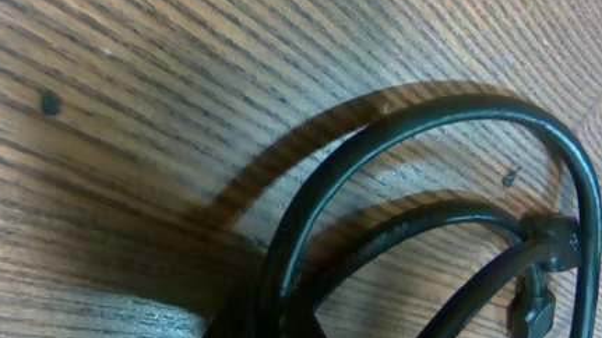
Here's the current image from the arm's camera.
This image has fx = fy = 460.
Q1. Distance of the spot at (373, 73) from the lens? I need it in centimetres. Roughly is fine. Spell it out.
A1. Nine centimetres.

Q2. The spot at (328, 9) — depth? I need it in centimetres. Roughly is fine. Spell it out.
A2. Eight centimetres.

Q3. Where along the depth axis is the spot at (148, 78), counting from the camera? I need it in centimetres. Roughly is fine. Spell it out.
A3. Seven centimetres.

